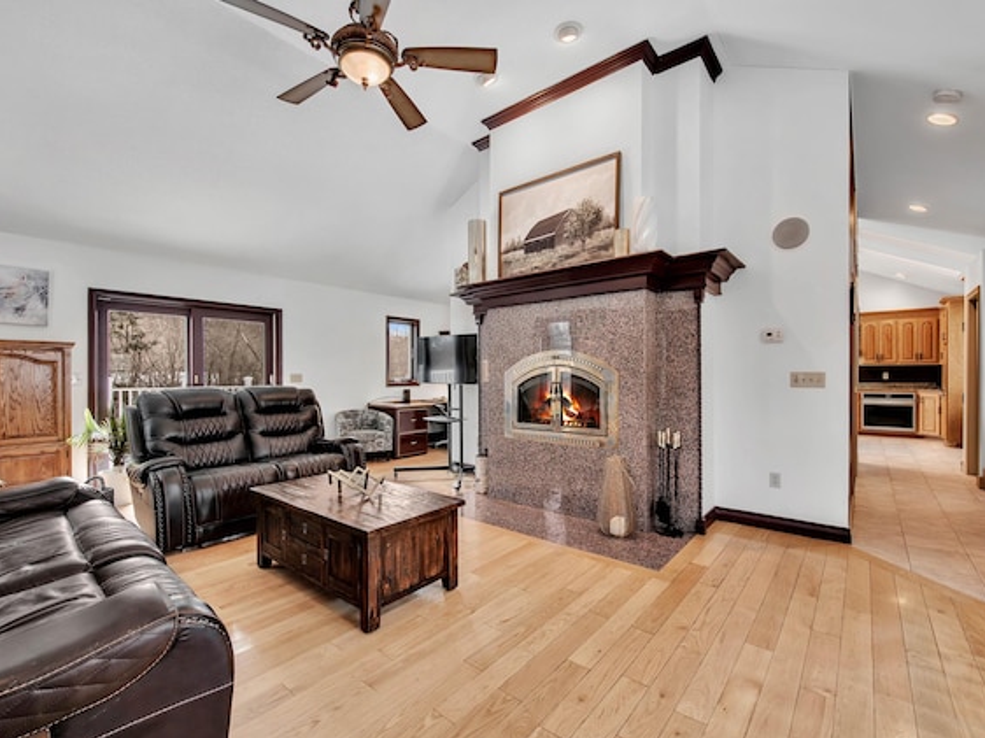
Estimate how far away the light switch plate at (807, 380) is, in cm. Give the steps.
Edges: (789, 379), (825, 380)
Real span ≈ 26.4 cm
Span in the image = √((825 - 789)² + (380 - 379)²) = 36 px
Focal length ≈ 480 px
Depth = focal length · real span / span in the image = 480 · 26.4 / 36 = 352.0 cm
